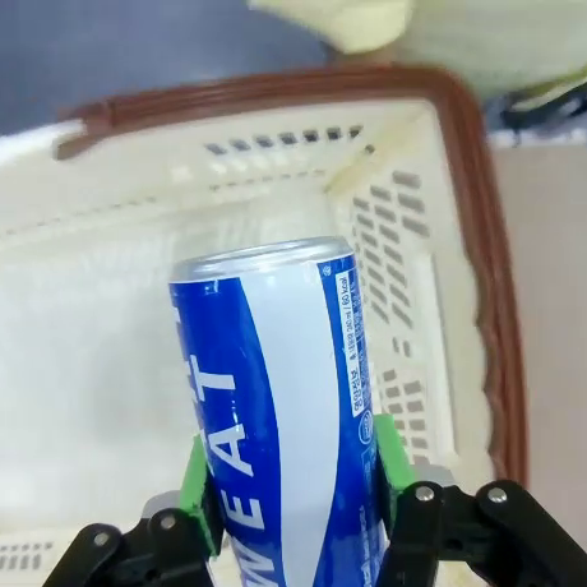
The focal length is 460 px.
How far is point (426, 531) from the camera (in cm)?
9.1
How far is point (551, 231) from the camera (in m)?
0.428
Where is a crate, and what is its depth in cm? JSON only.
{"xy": [33, 408], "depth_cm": 31.9}
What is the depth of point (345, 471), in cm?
11.5
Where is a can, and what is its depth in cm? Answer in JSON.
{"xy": [269, 315], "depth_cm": 10.5}
